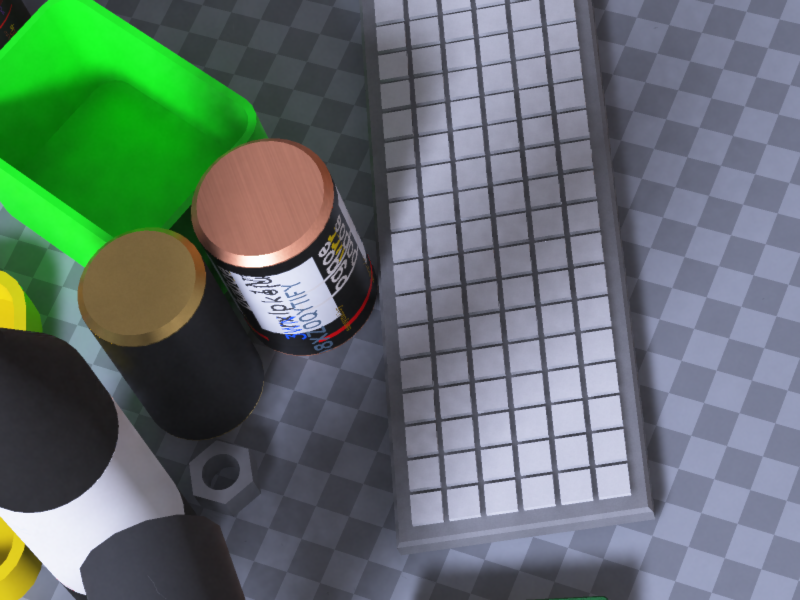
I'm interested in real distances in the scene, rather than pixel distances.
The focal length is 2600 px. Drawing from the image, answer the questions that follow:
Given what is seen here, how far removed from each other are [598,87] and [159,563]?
50.0cm

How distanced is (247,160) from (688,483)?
0.275 metres

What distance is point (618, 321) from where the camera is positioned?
4.393 ft

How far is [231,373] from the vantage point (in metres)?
1.332

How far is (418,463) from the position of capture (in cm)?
132.3

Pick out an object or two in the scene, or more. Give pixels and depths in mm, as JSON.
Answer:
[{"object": "bin", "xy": [107, 129], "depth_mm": 1474}, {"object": "can", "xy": [171, 333], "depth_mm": 1269}]

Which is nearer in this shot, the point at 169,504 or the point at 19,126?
the point at 169,504

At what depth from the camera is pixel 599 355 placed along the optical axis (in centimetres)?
132.9

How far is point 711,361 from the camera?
1333 millimetres

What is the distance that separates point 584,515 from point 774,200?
20.5 cm

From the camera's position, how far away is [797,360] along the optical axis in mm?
1323

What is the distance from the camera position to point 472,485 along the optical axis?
131.4 centimetres

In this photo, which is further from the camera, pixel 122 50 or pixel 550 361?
pixel 122 50

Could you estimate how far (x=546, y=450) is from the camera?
131.1cm

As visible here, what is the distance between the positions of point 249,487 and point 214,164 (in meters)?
0.167

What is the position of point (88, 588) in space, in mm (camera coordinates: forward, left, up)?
(1018, 122, -113)

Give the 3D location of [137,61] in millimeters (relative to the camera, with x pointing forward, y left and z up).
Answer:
(1433, 144, 131)
